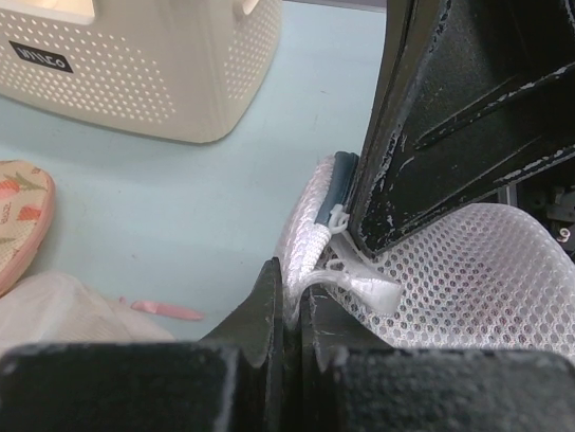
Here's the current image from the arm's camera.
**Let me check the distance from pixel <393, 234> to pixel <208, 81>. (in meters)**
0.302 m or so.

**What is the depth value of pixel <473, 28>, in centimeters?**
I'd estimate 11.6 cm.

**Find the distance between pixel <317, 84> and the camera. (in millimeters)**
Somewhere near 507 mm.

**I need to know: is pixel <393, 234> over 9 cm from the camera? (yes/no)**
Yes

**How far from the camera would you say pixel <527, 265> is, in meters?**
About 0.165 m from the camera.

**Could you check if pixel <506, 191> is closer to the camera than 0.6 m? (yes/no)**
Yes

